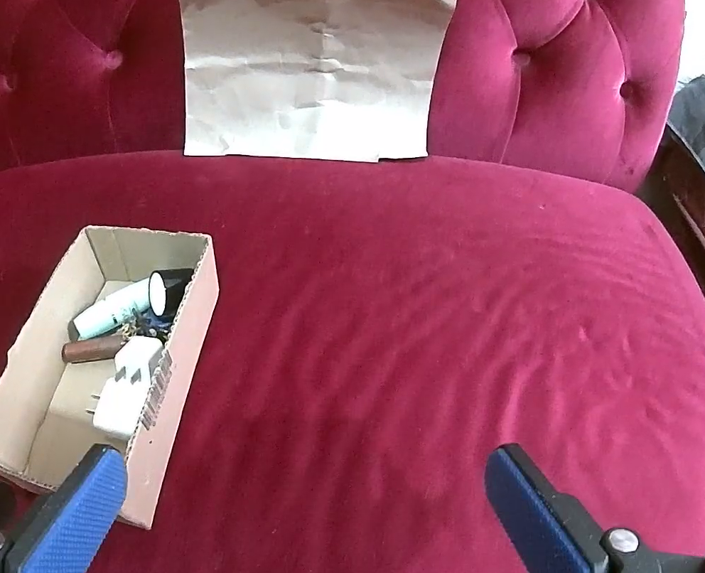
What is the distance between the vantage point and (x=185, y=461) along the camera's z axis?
271mm

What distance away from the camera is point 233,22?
0.42 meters

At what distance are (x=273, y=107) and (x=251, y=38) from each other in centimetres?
9.4

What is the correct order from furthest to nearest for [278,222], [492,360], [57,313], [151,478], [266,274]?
[278,222] > [266,274] > [492,360] > [57,313] > [151,478]

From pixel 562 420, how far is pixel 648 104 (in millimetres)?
525

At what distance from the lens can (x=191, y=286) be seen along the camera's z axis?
288mm

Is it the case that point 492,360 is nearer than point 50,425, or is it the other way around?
point 50,425

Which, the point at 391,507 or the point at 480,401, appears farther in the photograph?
the point at 480,401

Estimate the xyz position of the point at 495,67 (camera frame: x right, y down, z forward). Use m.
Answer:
(0.189, -0.284, 0.495)

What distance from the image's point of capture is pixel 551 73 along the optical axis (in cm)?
50.1

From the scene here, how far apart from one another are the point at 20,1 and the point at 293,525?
0.71m

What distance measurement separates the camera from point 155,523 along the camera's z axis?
23.8 centimetres

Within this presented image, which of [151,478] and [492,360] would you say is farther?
[492,360]

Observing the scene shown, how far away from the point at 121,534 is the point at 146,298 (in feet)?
0.62

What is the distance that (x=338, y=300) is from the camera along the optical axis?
378 millimetres

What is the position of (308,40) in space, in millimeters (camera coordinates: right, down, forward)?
(-45, -286, 448)

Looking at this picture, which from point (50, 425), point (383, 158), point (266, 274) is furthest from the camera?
point (383, 158)

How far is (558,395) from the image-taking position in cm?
33.6

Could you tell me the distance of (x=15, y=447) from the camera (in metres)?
0.23

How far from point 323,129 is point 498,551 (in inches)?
18.89

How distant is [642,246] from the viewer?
481 mm

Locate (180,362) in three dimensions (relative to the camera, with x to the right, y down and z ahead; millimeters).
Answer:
(-118, 52, 283)

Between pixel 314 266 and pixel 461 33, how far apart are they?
1.139 feet
